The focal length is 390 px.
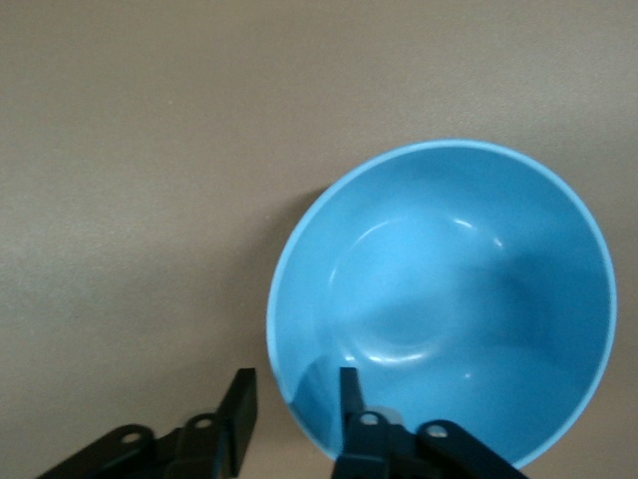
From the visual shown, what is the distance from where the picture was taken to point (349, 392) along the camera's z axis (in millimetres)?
137

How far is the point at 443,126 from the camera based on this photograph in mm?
191

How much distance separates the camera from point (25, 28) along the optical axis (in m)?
0.17

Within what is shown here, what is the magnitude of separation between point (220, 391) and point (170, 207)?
0.309 feet

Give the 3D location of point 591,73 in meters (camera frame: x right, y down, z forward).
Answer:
(0.137, -0.087, 0.195)

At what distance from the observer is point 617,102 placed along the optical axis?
0.647 feet

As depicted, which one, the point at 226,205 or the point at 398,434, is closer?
the point at 398,434

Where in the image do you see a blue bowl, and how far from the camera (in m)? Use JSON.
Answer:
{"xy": [449, 300], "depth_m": 0.195}

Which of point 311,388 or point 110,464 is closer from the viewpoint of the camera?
point 110,464

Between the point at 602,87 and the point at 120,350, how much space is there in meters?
0.28

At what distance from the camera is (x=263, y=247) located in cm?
18.8

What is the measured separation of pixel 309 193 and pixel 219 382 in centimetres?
10.4

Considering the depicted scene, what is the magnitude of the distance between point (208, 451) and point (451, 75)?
7.39 inches

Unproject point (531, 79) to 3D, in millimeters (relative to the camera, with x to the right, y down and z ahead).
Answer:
(105, -83, 192)

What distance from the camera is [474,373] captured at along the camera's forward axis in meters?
0.19

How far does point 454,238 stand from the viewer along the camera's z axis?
189mm

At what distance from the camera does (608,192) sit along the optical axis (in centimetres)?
20.2

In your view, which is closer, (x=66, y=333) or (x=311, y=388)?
(x=311, y=388)
